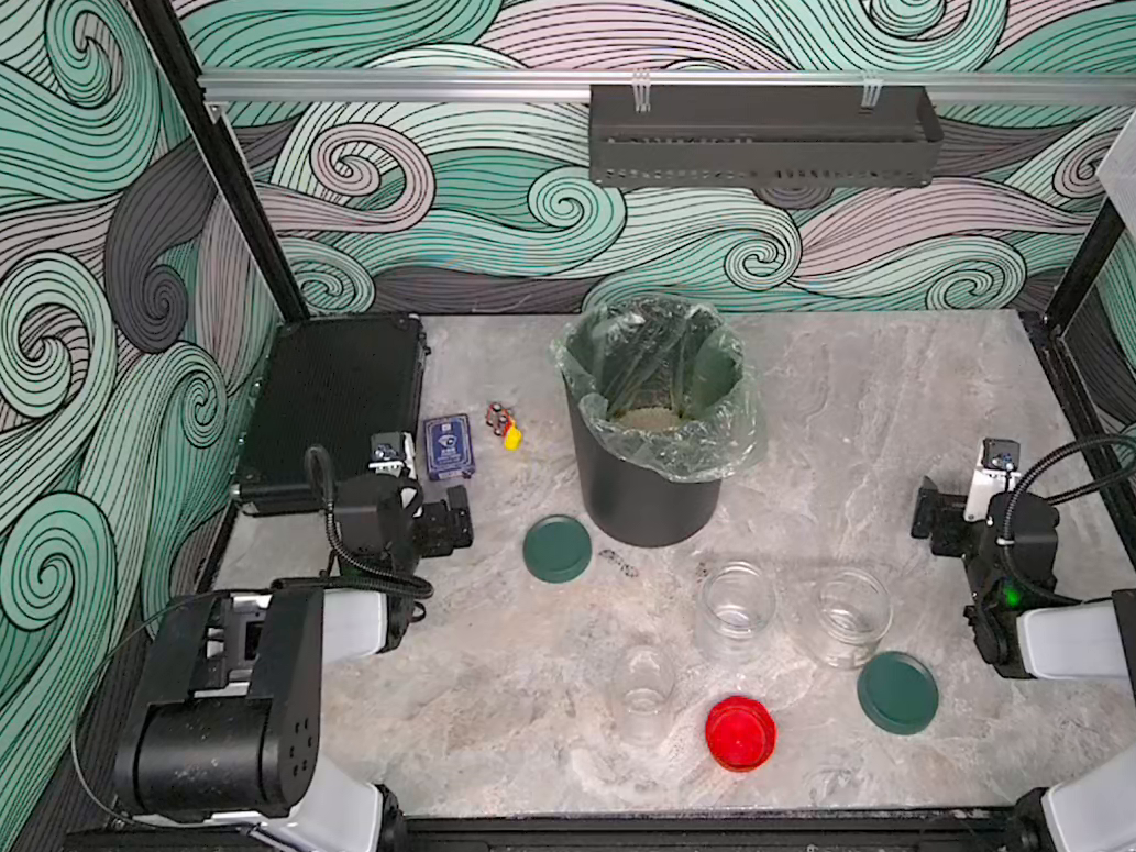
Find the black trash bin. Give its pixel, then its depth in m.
(629, 500), 0.960 m
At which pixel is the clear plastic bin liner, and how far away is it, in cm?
(665, 387), 100.9 cm
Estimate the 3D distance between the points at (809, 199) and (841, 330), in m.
0.22
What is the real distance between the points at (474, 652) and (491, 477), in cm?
23.6
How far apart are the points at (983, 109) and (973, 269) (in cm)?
27.7
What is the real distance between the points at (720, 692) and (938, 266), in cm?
72.3
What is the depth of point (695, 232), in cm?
116.6
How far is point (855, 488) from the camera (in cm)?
104.2
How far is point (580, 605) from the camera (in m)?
0.94
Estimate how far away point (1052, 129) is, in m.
1.04
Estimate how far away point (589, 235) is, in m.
1.17
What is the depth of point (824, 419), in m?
1.12
